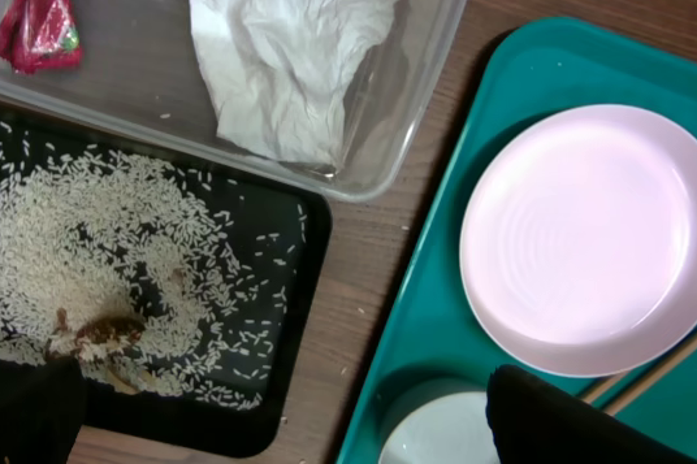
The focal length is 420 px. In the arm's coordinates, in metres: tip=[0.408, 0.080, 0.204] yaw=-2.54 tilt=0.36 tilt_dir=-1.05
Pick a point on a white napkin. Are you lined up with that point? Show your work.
White napkin: at (282, 46)
Spot straight below the gripper: (277, 250)
Error right in the picture ~ 0.002 m
Error up in the picture ~ 0.130 m
Picture right, in the arm's axes = (cos(yaw), sin(yaw)) = (cos(-2.54), sin(-2.54)) = (-0.824, -0.566)
Picture up, in the arm's axes = (-sin(yaw), cos(yaw)) = (0.566, -0.824)
Move = error right * picture right + error up * picture up = 0.002 * (-0.824, -0.566) + 0.130 * (0.566, -0.824) = (0.072, -0.108) m
Target = tip + move = (0.408, 0.080) + (0.072, -0.108) = (0.480, -0.028) m
Distance to move = sqrt(0.072**2 + (-0.108)**2) = 0.130 m
Lined up (within 0.02 m)? 0.130 >= 0.02, so no
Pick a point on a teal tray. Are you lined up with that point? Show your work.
Teal tray: at (563, 65)
Spot straight below the gripper: (277, 250)
Error right in the picture ~ 0.198 m
Error up in the picture ~ 0.132 m
Picture right, in the arm's axes = (cos(yaw), sin(yaw)) = (cos(-2.54), sin(-2.54)) = (-0.824, -0.566)
Picture up, in the arm's axes = (-sin(yaw), cos(yaw)) = (0.566, -0.824)
Move = error right * picture right + error up * picture up = 0.198 * (-0.824, -0.566) + 0.132 * (0.566, -0.824) = (-0.088, -0.221) m
Target = tip + move = (0.408, 0.080) + (-0.088, -0.221) = (0.320, -0.141) m
Distance to move = sqrt((-0.088)**2 + (-0.221)**2) = 0.238 m
Lined up (within 0.02 m)? 0.238 >= 0.02, so no
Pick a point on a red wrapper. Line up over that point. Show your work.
Red wrapper: at (37, 39)
Spot straight below the gripper: (277, 250)
Error right in the picture ~ -0.151 m
Error up in the picture ~ 0.134 m
Picture right, in the arm's axes = (cos(yaw), sin(yaw)) = (cos(-2.54), sin(-2.54)) = (-0.824, -0.566)
Picture up, in the arm's axes = (-sin(yaw), cos(yaw)) = (0.566, -0.824)
Move = error right * picture right + error up * picture up = -0.151 * (-0.824, -0.566) + 0.134 * (0.566, -0.824) = (0.200, -0.025) m
Target = tip + move = (0.408, 0.080) + (0.200, -0.025) = (0.608, 0.055) m
Distance to move = sqrt(0.200**2 + (-0.025)**2) = 0.202 m
Lined up to begin with (within 0.02 m)? 0.202 >= 0.02, so no
